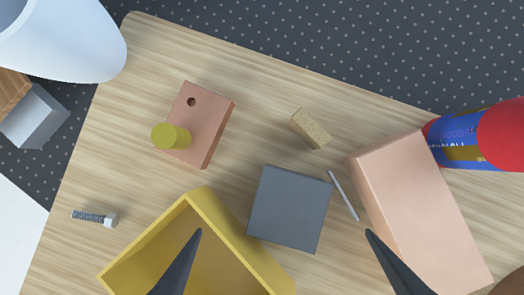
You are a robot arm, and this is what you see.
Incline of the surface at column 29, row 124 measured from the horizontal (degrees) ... 0
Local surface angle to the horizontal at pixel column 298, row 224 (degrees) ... 0
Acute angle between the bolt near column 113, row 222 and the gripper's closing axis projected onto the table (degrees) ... 9
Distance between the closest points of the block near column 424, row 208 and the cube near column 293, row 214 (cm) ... 2.4
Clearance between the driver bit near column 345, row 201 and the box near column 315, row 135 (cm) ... 2.4
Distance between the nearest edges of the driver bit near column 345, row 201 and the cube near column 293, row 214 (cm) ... 0.6
